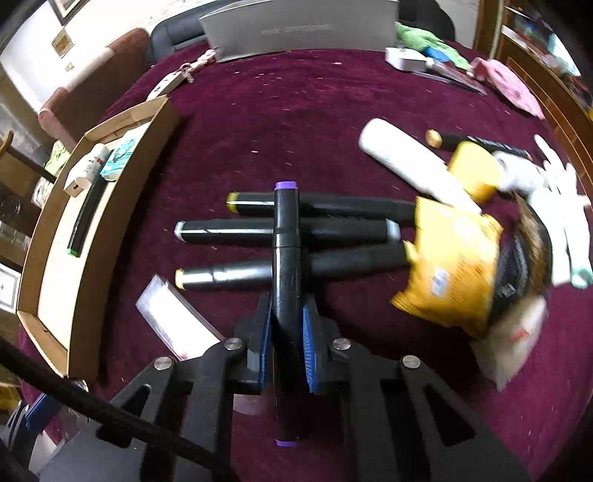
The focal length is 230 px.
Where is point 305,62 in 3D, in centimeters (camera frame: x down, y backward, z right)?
(-24.4, -23.5, 2.7)

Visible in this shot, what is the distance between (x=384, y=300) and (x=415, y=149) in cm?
10.0

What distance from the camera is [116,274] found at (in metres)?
0.157

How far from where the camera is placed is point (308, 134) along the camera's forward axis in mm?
176

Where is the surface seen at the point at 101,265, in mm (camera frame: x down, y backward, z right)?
(18, -142, -150)

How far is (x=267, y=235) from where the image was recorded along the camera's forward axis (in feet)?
0.442

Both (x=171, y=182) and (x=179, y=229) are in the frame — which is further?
(x=171, y=182)

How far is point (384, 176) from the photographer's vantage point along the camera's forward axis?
0.489 ft

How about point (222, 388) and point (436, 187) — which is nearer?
point (222, 388)

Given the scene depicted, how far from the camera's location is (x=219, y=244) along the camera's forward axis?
14.8 cm

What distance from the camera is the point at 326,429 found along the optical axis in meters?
0.095

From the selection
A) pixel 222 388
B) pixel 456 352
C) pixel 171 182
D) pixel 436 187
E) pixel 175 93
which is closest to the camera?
pixel 222 388

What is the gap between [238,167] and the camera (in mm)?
174

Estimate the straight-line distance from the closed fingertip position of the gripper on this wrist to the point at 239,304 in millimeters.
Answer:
29

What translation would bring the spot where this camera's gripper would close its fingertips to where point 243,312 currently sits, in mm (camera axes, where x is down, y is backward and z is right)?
(4, -1, -26)

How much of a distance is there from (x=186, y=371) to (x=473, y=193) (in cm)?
18.8

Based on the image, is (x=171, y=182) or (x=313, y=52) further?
(x=313, y=52)

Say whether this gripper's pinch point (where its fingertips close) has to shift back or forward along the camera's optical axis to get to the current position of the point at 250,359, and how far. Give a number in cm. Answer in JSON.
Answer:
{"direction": "back", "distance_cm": 5.8}

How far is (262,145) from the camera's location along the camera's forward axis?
0.588 ft

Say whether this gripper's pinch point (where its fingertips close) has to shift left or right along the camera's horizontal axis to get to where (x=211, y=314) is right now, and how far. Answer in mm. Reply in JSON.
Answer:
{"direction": "left", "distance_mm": 47}

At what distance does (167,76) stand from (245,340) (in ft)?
1.356

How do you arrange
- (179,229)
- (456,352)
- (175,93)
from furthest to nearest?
1. (175,93)
2. (179,229)
3. (456,352)

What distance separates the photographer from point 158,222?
0.168 m

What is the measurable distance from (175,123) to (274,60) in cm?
16.8

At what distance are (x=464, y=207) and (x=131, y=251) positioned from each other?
10.01 inches

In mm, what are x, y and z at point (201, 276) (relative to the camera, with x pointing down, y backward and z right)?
(19, -130, -50)

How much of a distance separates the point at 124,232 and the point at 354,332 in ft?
0.659
